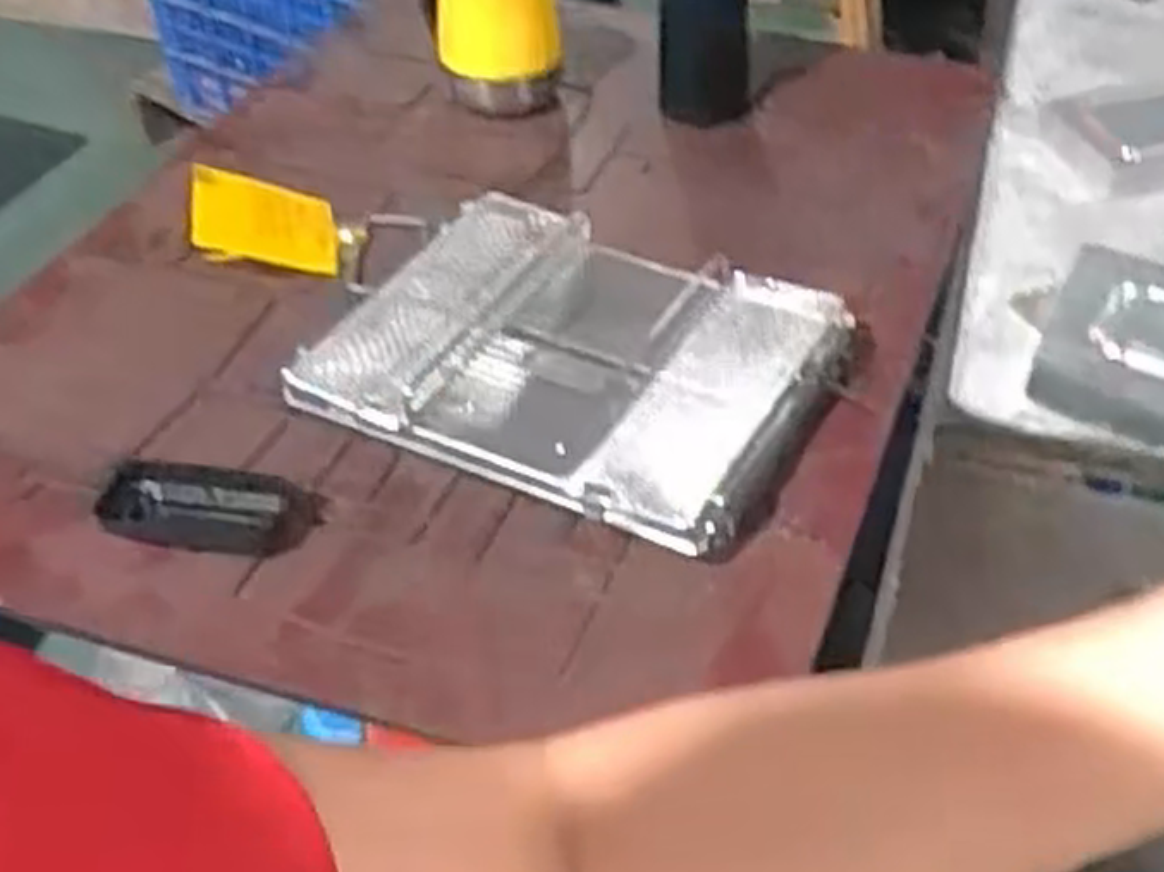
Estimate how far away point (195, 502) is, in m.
0.795
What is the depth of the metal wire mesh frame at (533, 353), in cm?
88.4
